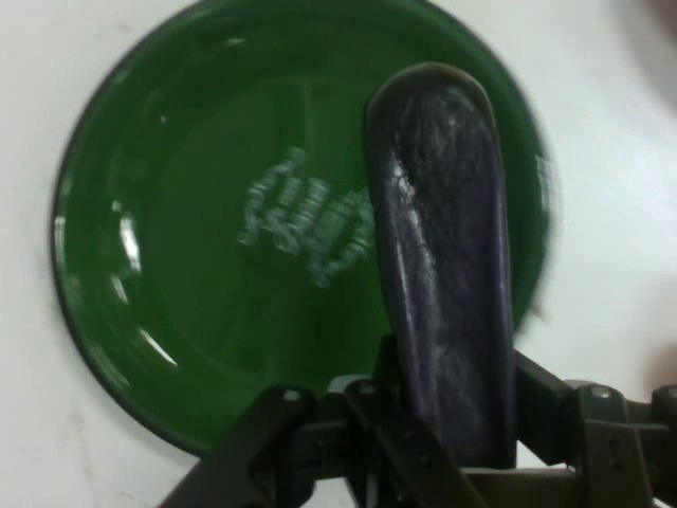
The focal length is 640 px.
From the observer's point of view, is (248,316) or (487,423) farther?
(248,316)

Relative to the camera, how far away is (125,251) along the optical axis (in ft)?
1.03

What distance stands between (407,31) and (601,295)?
150 millimetres

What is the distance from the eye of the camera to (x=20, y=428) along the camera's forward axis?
1.027ft

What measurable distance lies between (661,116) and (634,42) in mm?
38

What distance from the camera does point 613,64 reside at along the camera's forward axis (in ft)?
1.00

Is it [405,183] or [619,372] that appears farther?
[619,372]

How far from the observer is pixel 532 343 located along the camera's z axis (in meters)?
0.29

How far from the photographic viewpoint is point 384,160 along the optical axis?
0.489 feet

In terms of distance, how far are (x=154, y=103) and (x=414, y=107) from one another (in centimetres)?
20.2

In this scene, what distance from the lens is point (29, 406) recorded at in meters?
0.31

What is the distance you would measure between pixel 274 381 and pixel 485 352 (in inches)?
6.60

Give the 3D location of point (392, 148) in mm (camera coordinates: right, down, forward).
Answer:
(12, -24, 148)

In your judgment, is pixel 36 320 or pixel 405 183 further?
pixel 36 320

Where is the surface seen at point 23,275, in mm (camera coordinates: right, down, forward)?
(-158, 11, 323)

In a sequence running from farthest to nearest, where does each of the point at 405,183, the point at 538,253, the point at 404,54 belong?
the point at 404,54, the point at 538,253, the point at 405,183

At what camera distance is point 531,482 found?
0.11 metres

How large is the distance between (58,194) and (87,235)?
0.074 feet

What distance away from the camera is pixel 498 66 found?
279 millimetres

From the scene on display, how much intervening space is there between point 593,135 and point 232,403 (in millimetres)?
210

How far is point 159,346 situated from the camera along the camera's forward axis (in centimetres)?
30.5

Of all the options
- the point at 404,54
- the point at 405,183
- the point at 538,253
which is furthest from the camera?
the point at 404,54

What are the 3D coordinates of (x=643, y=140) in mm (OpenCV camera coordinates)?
(142, -53, 300)
